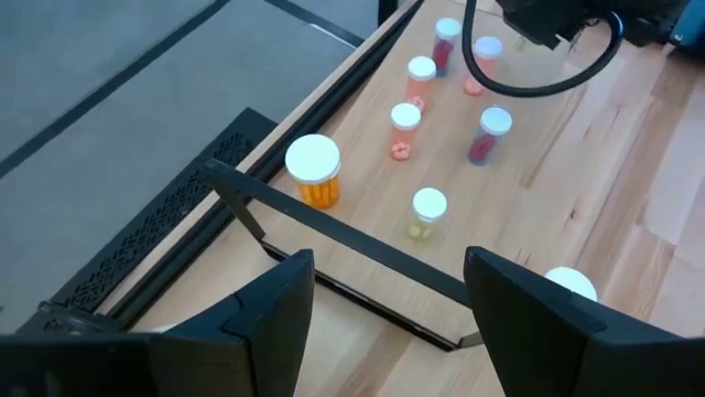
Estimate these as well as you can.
1. What's the sideways direction that gets the gripper in line with the white cap at <312, 159>?
[1] right
[2] left
[2] left
2. would the gripper's fingertips end up short of the bottle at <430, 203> after going 12 centimetres forward?
[1] Yes
[2] No
[1] Yes
3. Does moving the gripper forward 8.6 centimetres result in the fingertips stopping short of the white cap at <312, 159>?
[1] No
[2] Yes
[2] Yes
4. Which way along the image's horizontal axis does the white cap at <312, 159> need to go to meet the bottle? Choose left or right.
[1] left
[2] right
[2] right
